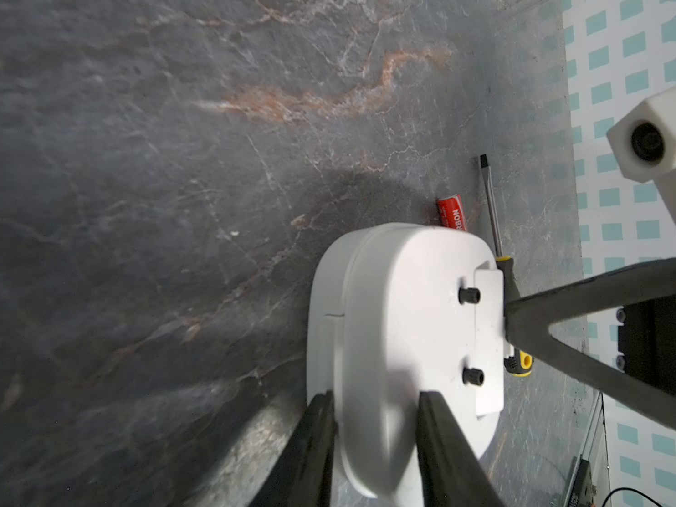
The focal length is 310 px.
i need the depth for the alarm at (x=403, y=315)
9.6 cm.
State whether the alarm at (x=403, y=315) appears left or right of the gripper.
Right.
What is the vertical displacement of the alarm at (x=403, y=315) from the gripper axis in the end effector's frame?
2.5 cm up.
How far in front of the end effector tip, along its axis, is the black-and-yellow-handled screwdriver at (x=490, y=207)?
15.8 cm.
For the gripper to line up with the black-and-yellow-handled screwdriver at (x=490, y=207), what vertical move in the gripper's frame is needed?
0.3 cm up.
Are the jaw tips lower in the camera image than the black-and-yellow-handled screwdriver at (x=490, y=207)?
Yes.
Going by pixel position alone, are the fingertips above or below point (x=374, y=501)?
Above.
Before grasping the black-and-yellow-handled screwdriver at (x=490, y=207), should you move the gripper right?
Yes.
